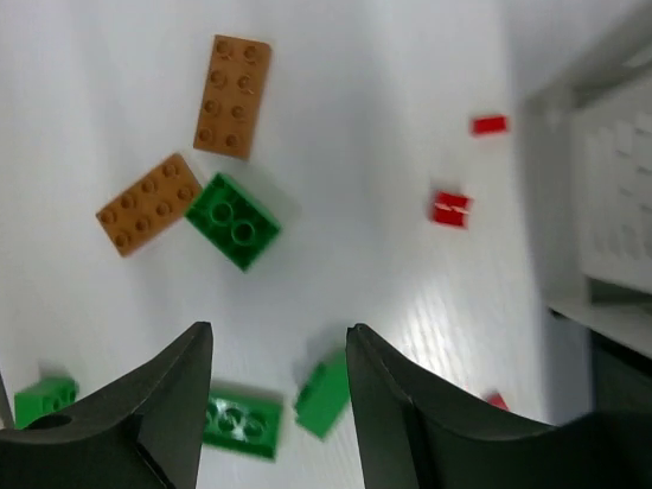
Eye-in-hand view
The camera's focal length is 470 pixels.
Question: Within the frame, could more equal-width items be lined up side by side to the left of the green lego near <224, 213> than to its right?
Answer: No.

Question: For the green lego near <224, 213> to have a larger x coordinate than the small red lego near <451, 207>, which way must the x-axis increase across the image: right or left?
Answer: Left.

